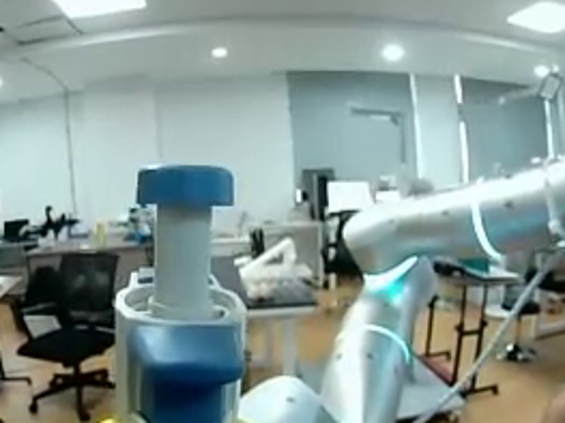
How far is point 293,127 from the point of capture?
5.44 m

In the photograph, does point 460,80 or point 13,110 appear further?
point 460,80

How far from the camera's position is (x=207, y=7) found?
3.40m

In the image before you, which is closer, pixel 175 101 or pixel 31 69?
pixel 31 69

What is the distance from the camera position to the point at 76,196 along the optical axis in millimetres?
4901

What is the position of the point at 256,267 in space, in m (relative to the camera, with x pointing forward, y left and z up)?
(2.313, 0.129, -0.284)

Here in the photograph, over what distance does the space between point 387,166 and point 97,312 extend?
411.3 cm

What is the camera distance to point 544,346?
3135 mm

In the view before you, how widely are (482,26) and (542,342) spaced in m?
2.87

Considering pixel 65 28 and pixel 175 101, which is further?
pixel 175 101

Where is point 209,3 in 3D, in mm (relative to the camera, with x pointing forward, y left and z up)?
(3321, 492, 1656)

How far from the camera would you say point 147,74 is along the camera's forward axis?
15.848ft

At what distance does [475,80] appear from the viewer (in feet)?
19.37

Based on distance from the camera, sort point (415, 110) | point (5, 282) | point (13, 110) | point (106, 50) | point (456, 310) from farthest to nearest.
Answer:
point (415, 110)
point (13, 110)
point (456, 310)
point (106, 50)
point (5, 282)

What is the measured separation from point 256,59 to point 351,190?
1.85 m

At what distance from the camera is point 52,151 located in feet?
15.82

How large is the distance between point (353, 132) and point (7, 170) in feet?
13.89

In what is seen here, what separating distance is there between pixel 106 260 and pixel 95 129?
2.68 m

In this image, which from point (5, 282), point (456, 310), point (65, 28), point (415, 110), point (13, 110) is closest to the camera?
point (5, 282)

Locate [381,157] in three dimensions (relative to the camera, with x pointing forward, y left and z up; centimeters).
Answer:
(568.2, -126.5, 68.2)

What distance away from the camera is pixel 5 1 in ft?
7.93

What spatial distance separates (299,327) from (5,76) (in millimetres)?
3674

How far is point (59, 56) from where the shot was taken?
3652 millimetres
